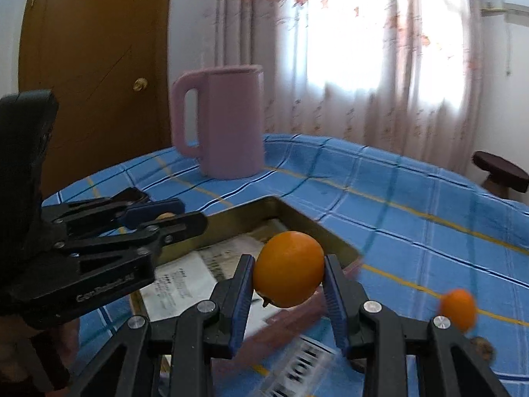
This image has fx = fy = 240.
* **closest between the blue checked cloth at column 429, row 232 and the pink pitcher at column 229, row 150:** the blue checked cloth
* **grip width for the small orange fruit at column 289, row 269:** 3.3 cm
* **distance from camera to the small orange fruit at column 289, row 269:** 10.2 cm
